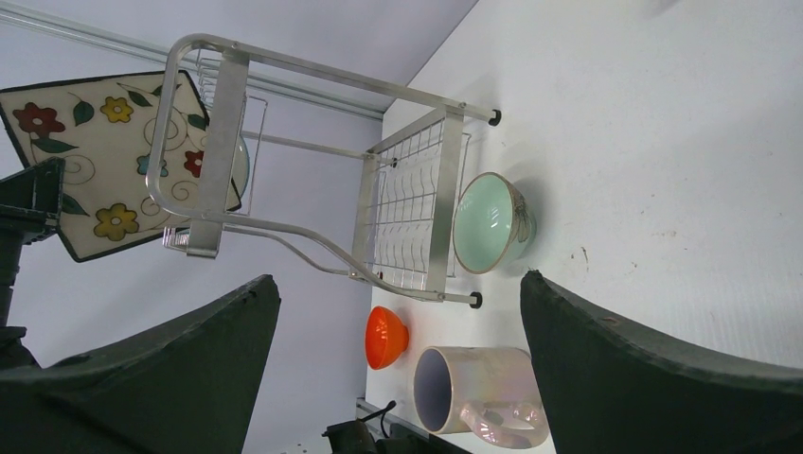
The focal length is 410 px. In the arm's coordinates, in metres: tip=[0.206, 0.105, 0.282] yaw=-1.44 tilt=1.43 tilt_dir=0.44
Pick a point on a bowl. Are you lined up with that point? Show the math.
Bowl: at (494, 224)
Spot straight below the gripper: (795, 320)
Gap right in the image ~ -0.252 m
Gap up in the image ~ 0.149 m
Image right, in the arm's axes = (cos(yaw), sin(yaw)) = (cos(-1.44), sin(-1.44)) = (0.130, -0.991)
Image up, in the arm's axes = (-sin(yaw), cos(yaw)) = (0.991, 0.130)
Move = gap right * image right + gap up * image up = -0.252 * (0.130, -0.991) + 0.149 * (0.991, 0.130) = (0.115, 0.269) m
Goal = tip + move = (0.206, 0.105) + (0.115, 0.269) = (0.321, 0.374) m
Length of the move = sqrt(0.115**2 + 0.269**2) = 0.293 m
Lined up (within 0.02 m)? 0.293 >= 0.02, so no
